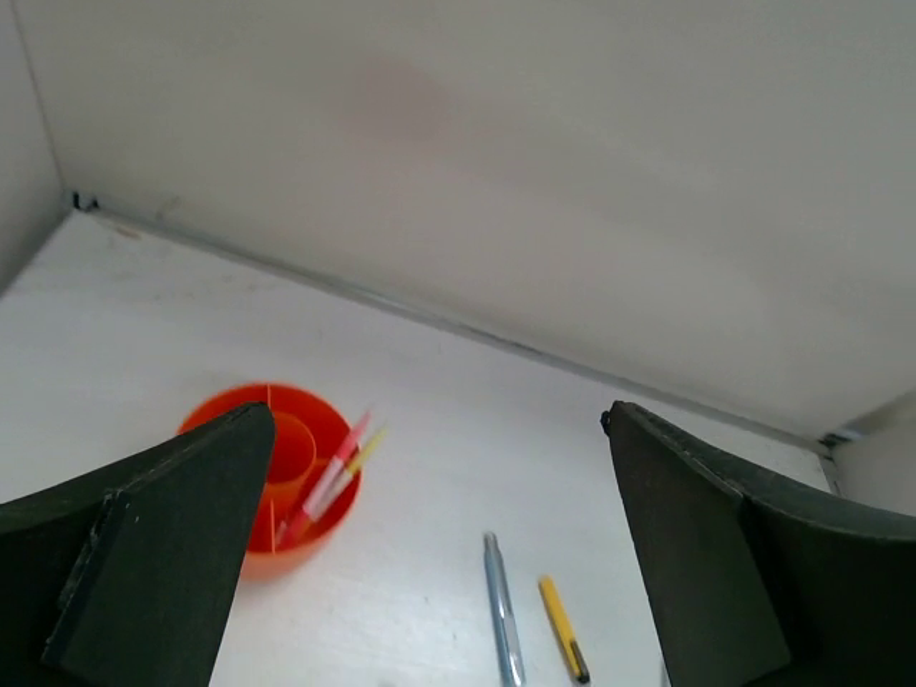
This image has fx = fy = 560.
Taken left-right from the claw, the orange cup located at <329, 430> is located 110mm left.
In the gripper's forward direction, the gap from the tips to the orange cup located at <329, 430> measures 177mm.
